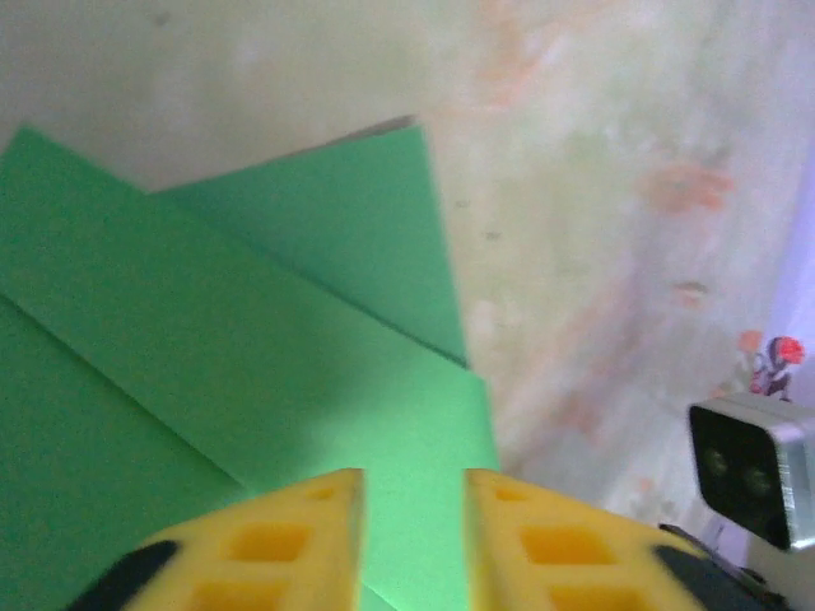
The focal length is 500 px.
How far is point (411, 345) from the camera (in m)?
0.12
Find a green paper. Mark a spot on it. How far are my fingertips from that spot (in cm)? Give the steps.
Where the fingertips would meet: pixel (413, 461), depth ≈ 9.5 cm
Green paper: pixel (278, 381), depth ≈ 9.6 cm
Ahead = object depth − fingertip depth = 9.6 − 9.5 = 0.1 cm
Right of the fingertips ≈ -2.6 cm
Down from the fingertips ≈ -1.5 cm
Straight-line distance = √(ahead² + right² + down²) = √(0.1² + (-2.6)² + (-1.5)²) = 3.0 cm
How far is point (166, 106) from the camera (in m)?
0.07
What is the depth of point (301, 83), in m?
0.09
